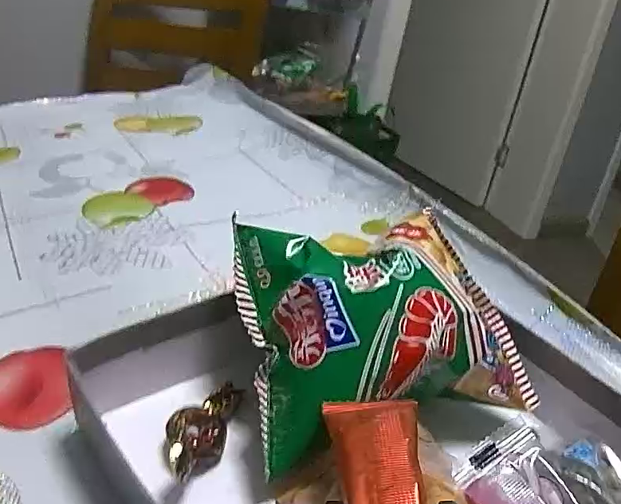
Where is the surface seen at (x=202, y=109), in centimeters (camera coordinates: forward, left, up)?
(63.7, 11.9, 15.8)

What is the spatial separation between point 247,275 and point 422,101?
272.0 centimetres

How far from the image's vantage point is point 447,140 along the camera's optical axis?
8.967 feet

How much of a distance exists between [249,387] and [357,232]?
0.607ft

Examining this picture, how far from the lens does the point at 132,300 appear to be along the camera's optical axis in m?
0.32

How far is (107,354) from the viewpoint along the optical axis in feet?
0.76

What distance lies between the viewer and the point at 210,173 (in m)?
0.49

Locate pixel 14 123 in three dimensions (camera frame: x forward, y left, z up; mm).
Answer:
(574, 315, 150)

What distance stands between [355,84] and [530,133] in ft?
3.30

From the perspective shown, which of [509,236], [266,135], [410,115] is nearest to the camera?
[266,135]

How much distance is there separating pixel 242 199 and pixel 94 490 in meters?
0.28

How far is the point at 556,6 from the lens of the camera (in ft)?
7.07

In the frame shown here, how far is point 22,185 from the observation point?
0.44 metres

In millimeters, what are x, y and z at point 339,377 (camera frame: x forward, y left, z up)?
(213, -10, -45)

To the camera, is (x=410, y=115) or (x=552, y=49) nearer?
(x=552, y=49)

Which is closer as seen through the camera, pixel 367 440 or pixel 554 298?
pixel 367 440

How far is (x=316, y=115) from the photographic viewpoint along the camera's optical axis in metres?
1.60

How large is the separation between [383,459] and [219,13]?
1.35m

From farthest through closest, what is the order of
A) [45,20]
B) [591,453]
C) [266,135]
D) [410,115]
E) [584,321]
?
1. [410,115]
2. [45,20]
3. [266,135]
4. [584,321]
5. [591,453]

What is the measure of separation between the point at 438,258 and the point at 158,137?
387 mm

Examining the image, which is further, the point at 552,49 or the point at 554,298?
the point at 552,49

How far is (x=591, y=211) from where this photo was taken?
2.63 metres

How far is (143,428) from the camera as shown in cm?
23.7
